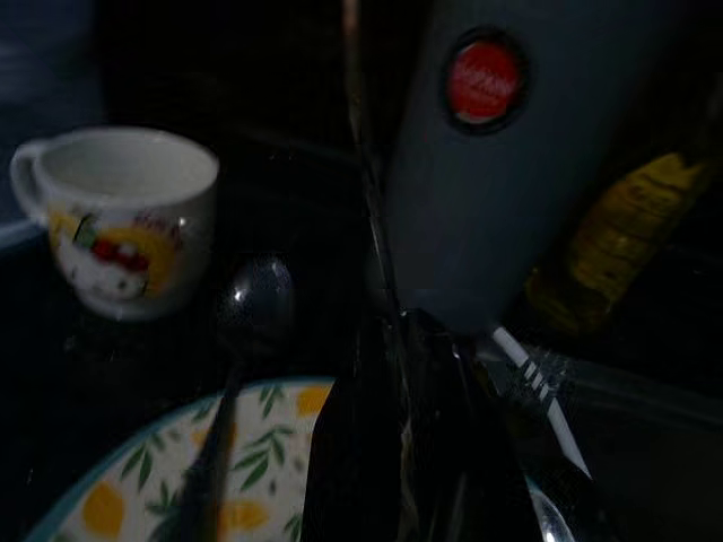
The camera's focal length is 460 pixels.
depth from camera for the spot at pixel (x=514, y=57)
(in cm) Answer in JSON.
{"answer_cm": 20.7}
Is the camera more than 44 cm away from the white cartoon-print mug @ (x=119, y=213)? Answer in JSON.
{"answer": false}
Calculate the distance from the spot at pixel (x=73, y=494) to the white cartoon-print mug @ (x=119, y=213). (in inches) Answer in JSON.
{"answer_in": 4.7}
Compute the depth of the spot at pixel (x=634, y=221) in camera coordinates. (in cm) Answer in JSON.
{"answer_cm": 29.8}
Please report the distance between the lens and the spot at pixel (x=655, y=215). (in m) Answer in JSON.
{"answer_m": 0.291}
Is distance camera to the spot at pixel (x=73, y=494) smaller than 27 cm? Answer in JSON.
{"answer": true}
